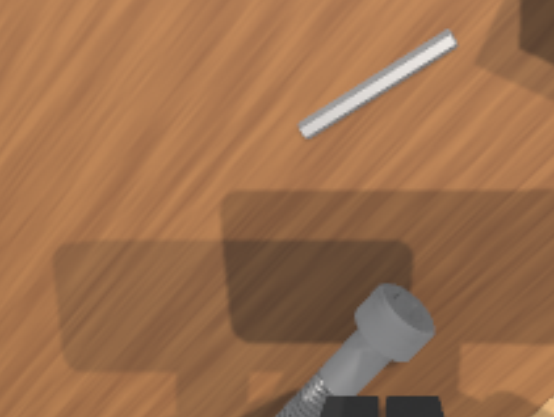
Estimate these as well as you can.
distance camera to the bolt near <353, 365>:
169 millimetres
distance camera to point <116, 108>:
170 millimetres
distance camera to point <523, 297>:
170 millimetres
distance camera to point <274, 316>:
182 millimetres
distance camera to point <329, 100>:
161 millimetres
